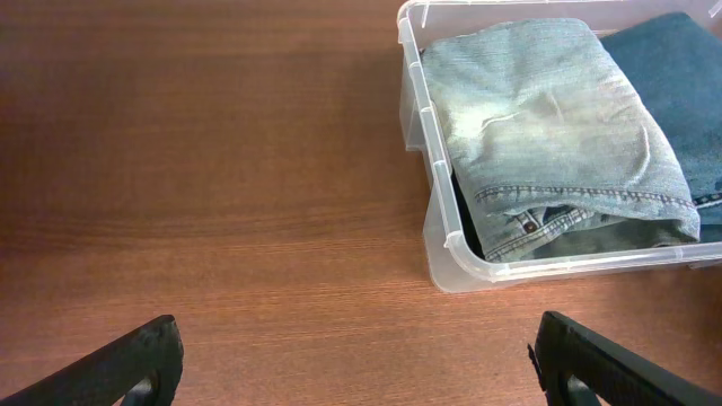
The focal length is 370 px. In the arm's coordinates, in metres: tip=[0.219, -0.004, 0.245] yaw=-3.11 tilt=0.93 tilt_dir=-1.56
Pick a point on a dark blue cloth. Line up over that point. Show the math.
Dark blue cloth: pixel (666, 51)
Going straight down, the gripper lands at: (348, 375)
Error right in the image: about 0.309 m
Error up in the image: about 0.294 m
Image right, in the arm's axes = (cos(yaw), sin(yaw)) = (cos(-3.11), sin(-3.11)) = (-1.000, -0.032)
Image up, in the arm's axes = (-sin(yaw), cos(yaw)) = (0.032, -1.000)
Move = error right * image right + error up * image up = 0.309 * (-1.000, -0.032) + 0.294 * (0.032, -1.000) = (-0.300, -0.304) m
Target = tip + move = (0.219, -0.004) + (-0.300, -0.304) = (-0.081, -0.308) m
Length of the move = sqrt((-0.300)^2 + (-0.304)^2) = 0.427 m
Lined up to begin with (within 0.02 m)? 0.427 >= 0.02, so no
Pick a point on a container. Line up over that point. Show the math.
Container: pixel (437, 18)
Going straight down, the gripper lands at: (348, 375)
Error right in the image: about 0.079 m
Error up in the image: about 0.323 m
Image right, in the arm's axes = (cos(yaw), sin(yaw)) = (cos(-3.11), sin(-3.11)) = (-1.000, -0.032)
Image up, in the arm's axes = (-sin(yaw), cos(yaw)) = (0.032, -1.000)
Move = error right * image right + error up * image up = 0.079 * (-1.000, -0.032) + 0.323 * (0.032, -1.000) = (-0.069, -0.326) m
Target = tip + move = (0.219, -0.004) + (-0.069, -0.326) = (0.150, -0.330) m
Length of the move = sqrt((-0.069)^2 + (-0.326)^2) = 0.333 m
Lined up to begin with (within 0.02 m)? 0.333 >= 0.02, so no
